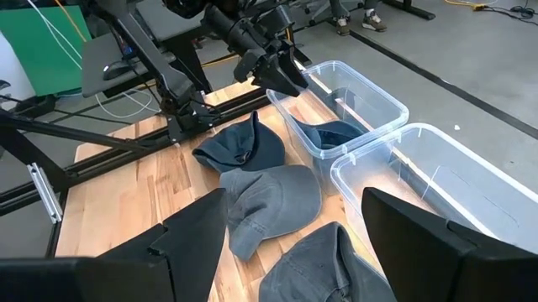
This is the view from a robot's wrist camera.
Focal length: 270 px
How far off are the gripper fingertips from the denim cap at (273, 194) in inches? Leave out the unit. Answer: 15.7
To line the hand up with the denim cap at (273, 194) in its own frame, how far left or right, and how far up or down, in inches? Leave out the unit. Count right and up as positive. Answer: [-0.5, -7.7]
